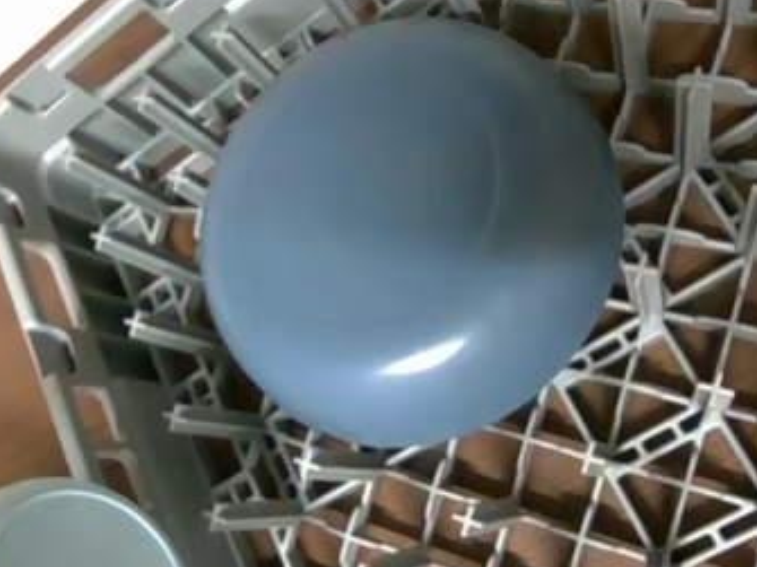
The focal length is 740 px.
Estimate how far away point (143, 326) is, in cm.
36.2
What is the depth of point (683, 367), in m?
0.339
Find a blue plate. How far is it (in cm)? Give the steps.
Pixel: (416, 211)
Endpoints: (247, 369), (572, 96)
Apparent span = √((572 - 247)² + (369 - 96)²) = 424 px
Actual span ≈ 17.8 cm
Depth = focal length × actual span / apparent span = 740 × 17.8 / 424 = 31.1 cm
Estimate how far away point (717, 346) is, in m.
0.343
